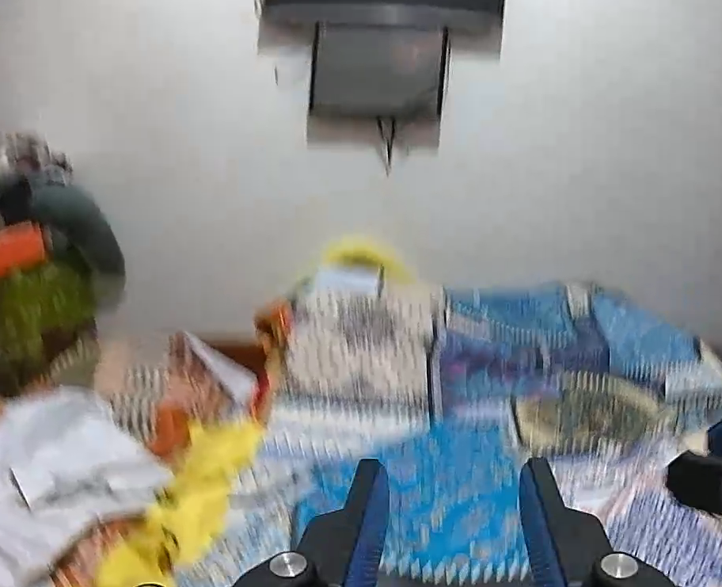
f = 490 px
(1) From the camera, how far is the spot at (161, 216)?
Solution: The depth is 1.610 meters.
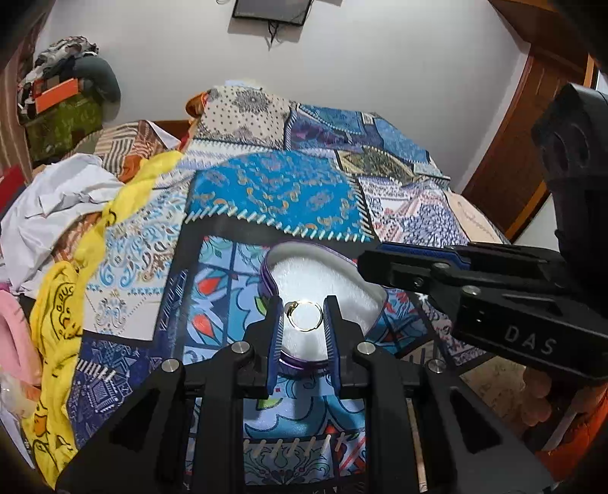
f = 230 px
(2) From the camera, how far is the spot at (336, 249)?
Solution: The depth is 0.250 meters.
